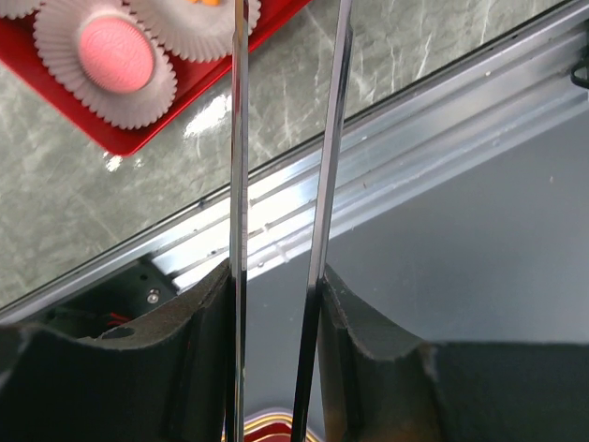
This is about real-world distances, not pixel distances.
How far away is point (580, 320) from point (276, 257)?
42.5 cm

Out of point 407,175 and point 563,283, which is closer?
point 407,175

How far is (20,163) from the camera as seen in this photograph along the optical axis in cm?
27.1

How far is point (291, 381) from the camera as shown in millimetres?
460

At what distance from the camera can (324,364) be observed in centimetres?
9.9

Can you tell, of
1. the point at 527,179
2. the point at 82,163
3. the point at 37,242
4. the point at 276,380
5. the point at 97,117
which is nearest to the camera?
the point at 97,117

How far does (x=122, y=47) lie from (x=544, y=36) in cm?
31.1

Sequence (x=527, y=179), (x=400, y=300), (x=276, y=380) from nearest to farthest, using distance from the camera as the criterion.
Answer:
1. (x=527, y=179)
2. (x=400, y=300)
3. (x=276, y=380)

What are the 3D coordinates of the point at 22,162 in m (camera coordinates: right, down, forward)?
(-0.203, -0.044, 0.271)

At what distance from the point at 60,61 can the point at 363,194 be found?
24.5 cm

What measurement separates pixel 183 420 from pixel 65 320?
0.320 m

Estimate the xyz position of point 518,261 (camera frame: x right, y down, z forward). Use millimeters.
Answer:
(252, 46, 409)

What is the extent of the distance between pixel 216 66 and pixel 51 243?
20.9 centimetres

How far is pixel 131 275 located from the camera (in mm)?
332

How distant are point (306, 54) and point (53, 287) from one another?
0.303 meters

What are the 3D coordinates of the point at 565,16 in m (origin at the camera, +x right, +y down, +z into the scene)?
(0.206, -0.156, 0.279)

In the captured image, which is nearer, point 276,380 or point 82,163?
point 82,163

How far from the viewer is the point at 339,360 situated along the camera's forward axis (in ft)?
0.226

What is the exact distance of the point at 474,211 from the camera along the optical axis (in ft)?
1.189

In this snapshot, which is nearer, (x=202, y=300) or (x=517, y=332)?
(x=202, y=300)

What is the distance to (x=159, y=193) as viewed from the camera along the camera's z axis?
30.2 cm

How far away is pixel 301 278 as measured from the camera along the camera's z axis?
37.2 centimetres

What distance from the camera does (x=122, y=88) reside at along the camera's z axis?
0.246m
